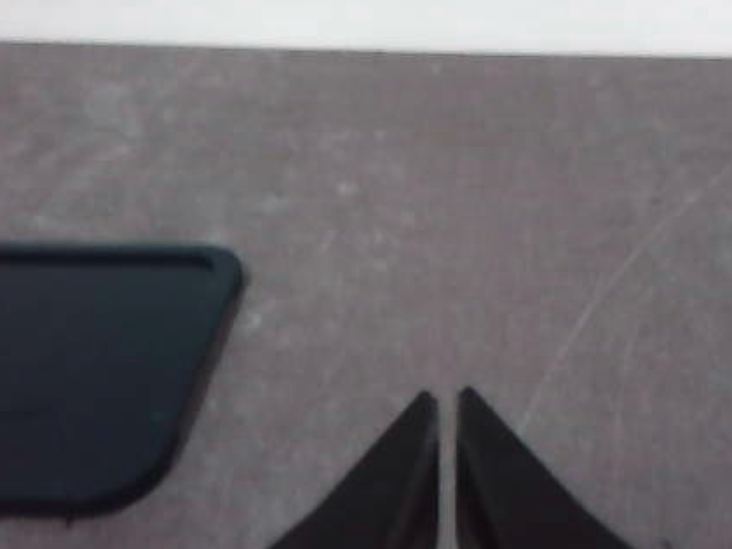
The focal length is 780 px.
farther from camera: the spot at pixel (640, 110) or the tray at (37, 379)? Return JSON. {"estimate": "spot at pixel (640, 110)"}
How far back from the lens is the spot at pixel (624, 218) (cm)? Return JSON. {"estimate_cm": 43.6}
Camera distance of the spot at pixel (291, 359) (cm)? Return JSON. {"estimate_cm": 34.0}
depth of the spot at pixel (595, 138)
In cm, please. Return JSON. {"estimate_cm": 53.3}
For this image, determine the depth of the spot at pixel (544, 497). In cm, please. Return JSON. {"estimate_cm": 8.8}
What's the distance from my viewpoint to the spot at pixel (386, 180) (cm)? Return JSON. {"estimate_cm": 48.3}
